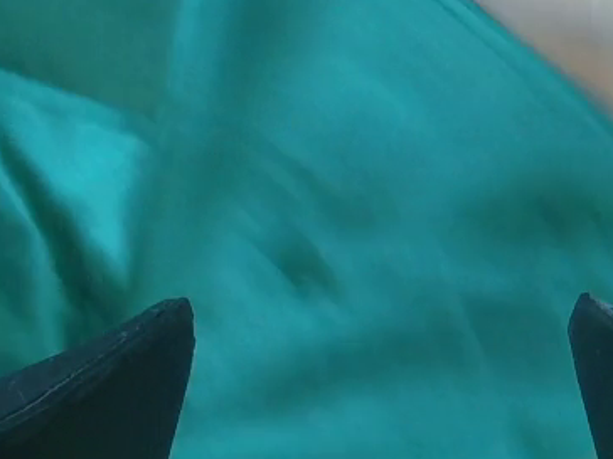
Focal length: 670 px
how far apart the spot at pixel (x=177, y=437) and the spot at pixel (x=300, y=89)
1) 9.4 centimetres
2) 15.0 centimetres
2) 15.0 centimetres
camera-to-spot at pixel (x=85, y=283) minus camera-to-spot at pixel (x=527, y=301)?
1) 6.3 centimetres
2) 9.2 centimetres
1) 6.3 centimetres
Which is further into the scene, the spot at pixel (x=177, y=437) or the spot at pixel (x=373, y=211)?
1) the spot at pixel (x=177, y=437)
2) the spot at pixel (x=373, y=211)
1) the spot at pixel (x=177, y=437)
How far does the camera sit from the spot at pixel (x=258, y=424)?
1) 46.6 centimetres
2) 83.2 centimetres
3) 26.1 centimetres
3) 26.1 centimetres
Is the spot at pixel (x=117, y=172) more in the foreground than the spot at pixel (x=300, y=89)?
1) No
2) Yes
1) No
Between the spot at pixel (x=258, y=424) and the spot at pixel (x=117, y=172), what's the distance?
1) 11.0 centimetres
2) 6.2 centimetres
1) 11.0 centimetres
